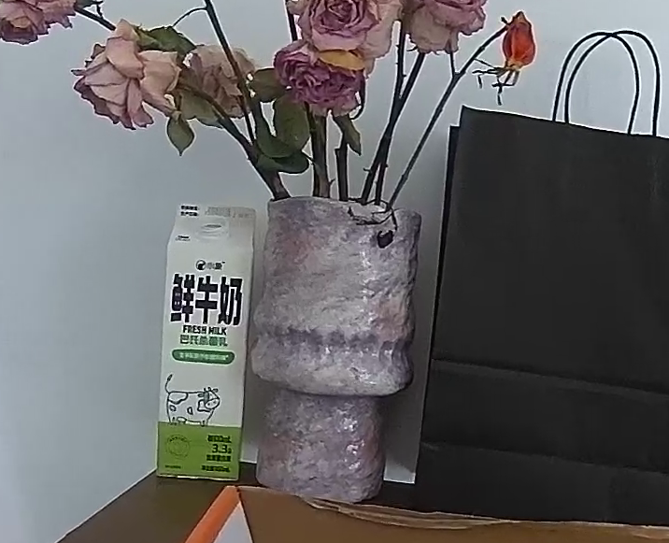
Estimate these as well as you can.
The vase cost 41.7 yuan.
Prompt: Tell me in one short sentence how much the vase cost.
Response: The vase cost 41.7 yuan.

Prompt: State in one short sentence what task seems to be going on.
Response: No clear task is under way, as the photo just shows a carton, a vase of flowers and a bag standing against a wall.

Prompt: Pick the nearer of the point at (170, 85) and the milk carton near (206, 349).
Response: point at (170, 85)

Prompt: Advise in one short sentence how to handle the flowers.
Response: Touch them as lightly as possible, because they look dried and their petals could break off.

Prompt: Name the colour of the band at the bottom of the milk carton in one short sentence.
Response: The band at the bottom of the carton is green.

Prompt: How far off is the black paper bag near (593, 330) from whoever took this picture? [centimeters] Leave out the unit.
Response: 50.4

